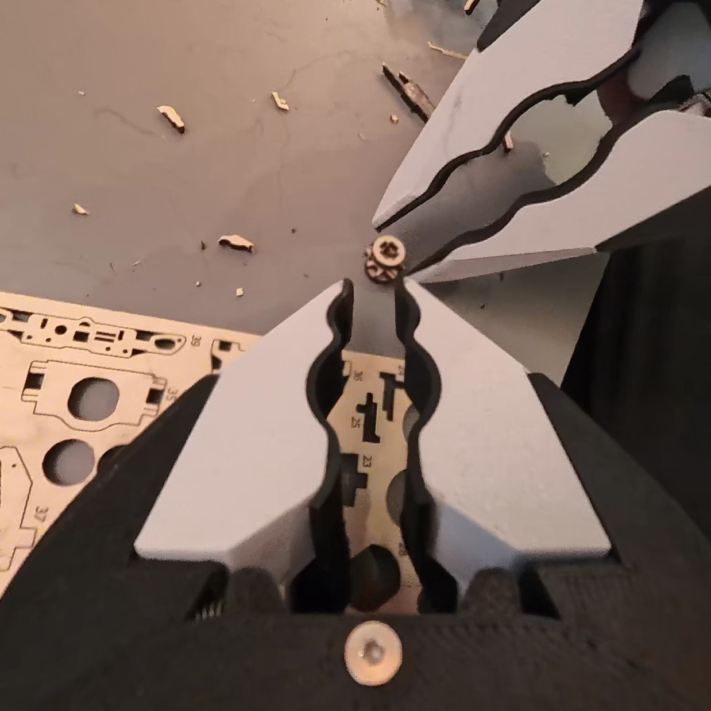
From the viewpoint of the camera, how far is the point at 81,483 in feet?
0.438

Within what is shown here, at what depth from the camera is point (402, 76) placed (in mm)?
204

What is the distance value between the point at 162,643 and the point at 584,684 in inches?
1.74

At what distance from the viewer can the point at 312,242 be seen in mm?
175

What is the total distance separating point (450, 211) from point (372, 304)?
0.195ft

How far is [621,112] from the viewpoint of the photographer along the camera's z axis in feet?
0.506

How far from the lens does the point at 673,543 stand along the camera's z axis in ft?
0.207

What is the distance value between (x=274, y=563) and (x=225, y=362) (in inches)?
3.60

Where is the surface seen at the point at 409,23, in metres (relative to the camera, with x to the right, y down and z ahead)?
(0.027, -0.164, 0.218)

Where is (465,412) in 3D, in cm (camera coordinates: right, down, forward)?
(2.1, 1.0, 8.5)

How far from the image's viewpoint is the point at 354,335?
17.1 cm

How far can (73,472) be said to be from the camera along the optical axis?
137 millimetres

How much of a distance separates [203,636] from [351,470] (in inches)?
4.05

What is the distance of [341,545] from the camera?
14.5 centimetres

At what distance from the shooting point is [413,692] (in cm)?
4.8

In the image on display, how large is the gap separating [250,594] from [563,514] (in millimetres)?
44

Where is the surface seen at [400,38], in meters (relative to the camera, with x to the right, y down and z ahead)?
(0.022, -0.153, 0.214)
